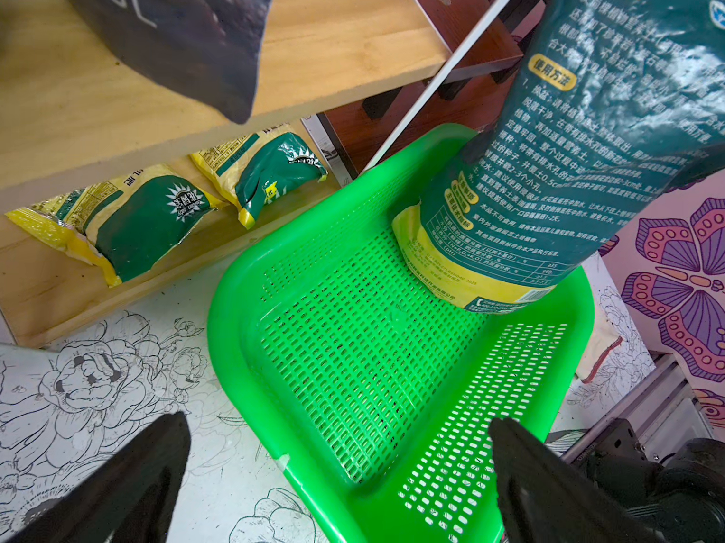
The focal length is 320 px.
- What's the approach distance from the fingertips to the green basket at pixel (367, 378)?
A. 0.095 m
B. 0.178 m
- B
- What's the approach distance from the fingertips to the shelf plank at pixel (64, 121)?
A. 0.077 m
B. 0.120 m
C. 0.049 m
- C
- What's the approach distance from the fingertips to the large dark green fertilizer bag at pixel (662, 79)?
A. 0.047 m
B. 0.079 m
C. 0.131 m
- C
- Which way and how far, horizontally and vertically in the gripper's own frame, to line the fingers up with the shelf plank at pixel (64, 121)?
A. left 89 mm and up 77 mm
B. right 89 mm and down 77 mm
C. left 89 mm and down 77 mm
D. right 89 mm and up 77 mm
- A
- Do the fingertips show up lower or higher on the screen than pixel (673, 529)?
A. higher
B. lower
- A
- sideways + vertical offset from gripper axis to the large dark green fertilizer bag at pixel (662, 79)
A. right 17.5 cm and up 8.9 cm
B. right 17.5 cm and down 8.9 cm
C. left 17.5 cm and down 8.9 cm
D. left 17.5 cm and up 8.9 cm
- A
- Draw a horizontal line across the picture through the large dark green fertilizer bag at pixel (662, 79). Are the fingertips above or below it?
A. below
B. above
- A
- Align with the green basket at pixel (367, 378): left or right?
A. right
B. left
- A
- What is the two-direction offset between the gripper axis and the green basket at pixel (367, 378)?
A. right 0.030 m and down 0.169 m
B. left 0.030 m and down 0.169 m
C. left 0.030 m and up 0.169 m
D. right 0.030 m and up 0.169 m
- A
